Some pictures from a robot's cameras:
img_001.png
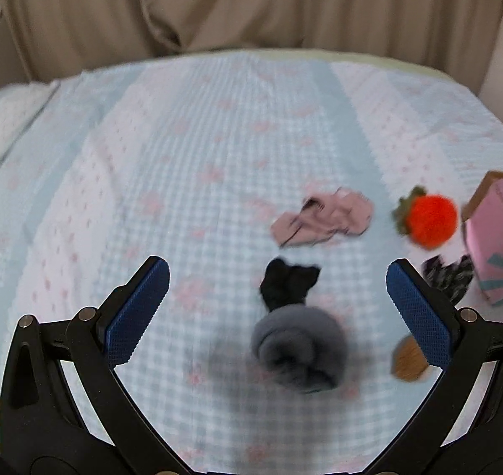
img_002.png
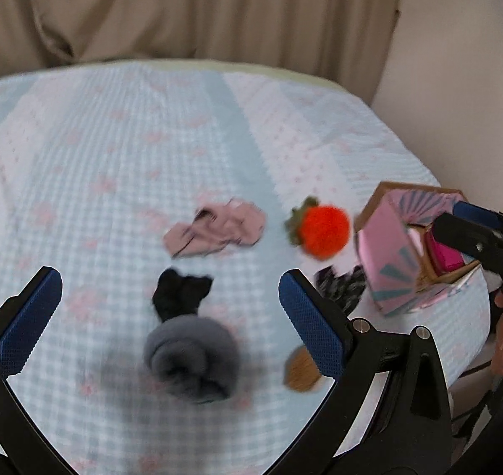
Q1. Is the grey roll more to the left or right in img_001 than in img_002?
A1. right

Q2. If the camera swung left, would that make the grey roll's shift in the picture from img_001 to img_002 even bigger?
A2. no

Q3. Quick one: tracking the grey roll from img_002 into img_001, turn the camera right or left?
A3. right

